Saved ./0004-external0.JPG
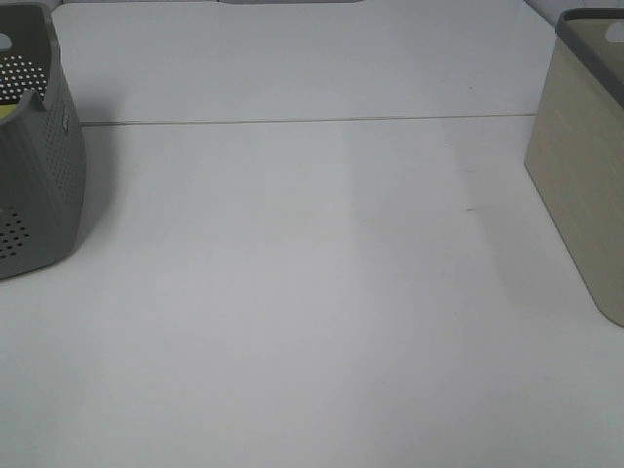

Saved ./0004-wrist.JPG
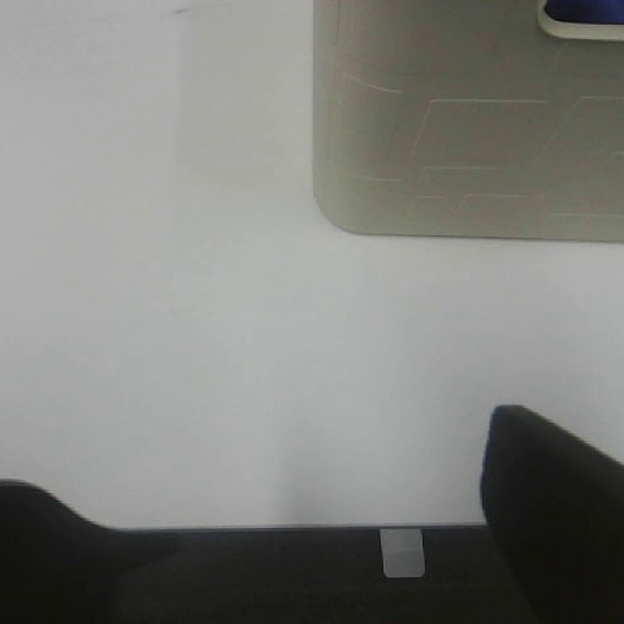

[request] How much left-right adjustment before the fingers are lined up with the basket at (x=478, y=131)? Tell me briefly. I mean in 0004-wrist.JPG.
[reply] Should be 9.6 centimetres to the right.
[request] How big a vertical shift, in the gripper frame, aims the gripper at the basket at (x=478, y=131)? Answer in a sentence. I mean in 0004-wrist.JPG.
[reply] Jog 4.0 centimetres up.
